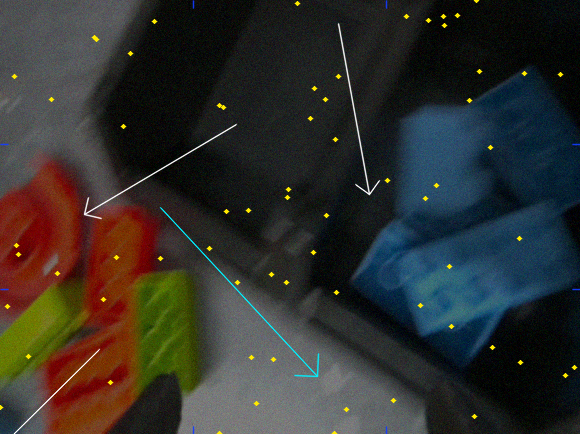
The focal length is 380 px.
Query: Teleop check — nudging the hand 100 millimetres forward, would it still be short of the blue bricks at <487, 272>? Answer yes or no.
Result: No
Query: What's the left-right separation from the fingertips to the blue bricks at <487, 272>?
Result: Right by 79 millimetres
